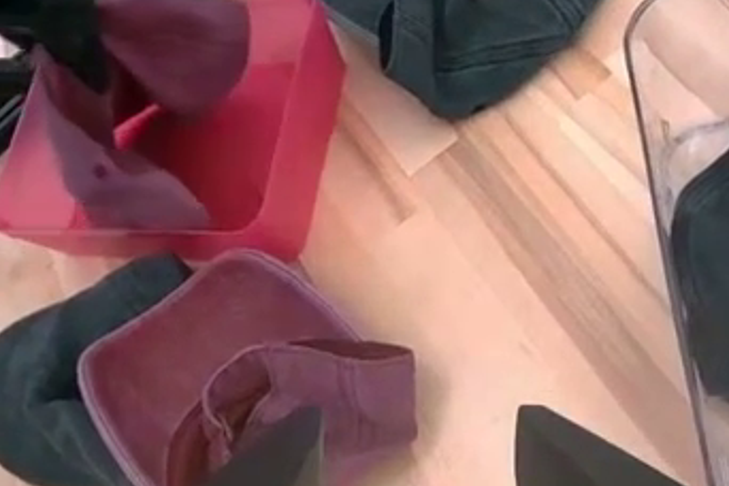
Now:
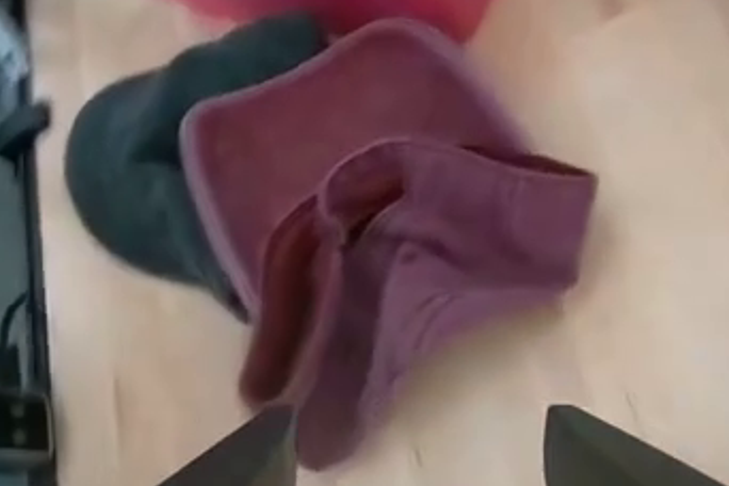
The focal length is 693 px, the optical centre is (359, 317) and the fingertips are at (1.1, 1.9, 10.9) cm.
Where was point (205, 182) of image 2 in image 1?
[104, 408]
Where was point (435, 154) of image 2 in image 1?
[289, 355]
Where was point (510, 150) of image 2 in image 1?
[347, 340]
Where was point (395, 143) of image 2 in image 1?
[256, 351]
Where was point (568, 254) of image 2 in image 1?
[406, 417]
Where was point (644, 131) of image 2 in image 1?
[443, 305]
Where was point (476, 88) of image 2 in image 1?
[311, 295]
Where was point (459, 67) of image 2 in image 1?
[295, 280]
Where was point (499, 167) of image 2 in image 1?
[338, 359]
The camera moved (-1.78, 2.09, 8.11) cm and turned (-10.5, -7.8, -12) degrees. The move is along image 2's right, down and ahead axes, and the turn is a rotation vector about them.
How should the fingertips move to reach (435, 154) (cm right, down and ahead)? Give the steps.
Same point in image 1: (289, 355)
Lens distortion: small
Corrected for the turn = (289, 355) rotated by (10.5, 7.8, 12) degrees = (390, 223)
Shift in y = 223 - 154 = 69 px
Pixels from centre = 223 - 317 = -94 px
Depth = (focal length · move down - pixels from centre · move ahead) / shift = (693 · 2.09 - (-94) · 8.11) / 69 = (1448.37 - (-762.34)) / 69 = 2210.71 / 69 = 32.0 cm
Right of the camera = (x - centre x) · depth / focal length = (435 - 359) · 32.0 / 693 = 3.5 cm
Down from the camera = (y - centre y) · depth / focal length = (154 - 317) · 32.0 / 693 = -7.5 cm
From the fingertips = (right, down, depth) - fingertips = (3.5, -7.5, 32.0) - (1.1, 1.9, 10.9) = (2.4, -9.4, 21.1) cm
Is that point where the fingertips would close? no
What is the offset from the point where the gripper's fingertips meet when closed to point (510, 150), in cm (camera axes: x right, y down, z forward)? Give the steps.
Same point in image 1: (347, 340)
Lens distortion: small
Corrected for the turn = (347, 340) rotated by (10.5, 7.8, 12) degrees = (451, 220)
Shift in y = 220 - 150 = 70 px
Pixels from centre = 220 - 317 = -97 px
Depth = (focal length · move down - pixels from centre · move ahead) / shift = (693 · 2.09 - (-97) · 8.11) / 70 = (1448.37 - (-786.67)) / 70 = 2235.04 / 70 = 31.9 cm
Right of the camera = (x - centre x) · depth / focal length = (510 - 359) · 31.9 / 693 = 7.0 cm
Down from the camera = (y - centre y) · depth / focal length = (150 - 317) · 31.9 / 693 = -7.7 cm
From the fingertips = (right, down, depth) - fingertips = (7.0, -7.7, 31.9) - (1.1, 1.9, 10.9) = (5.9, -9.6, 21.0) cm
Is that point where the fingertips would close? no
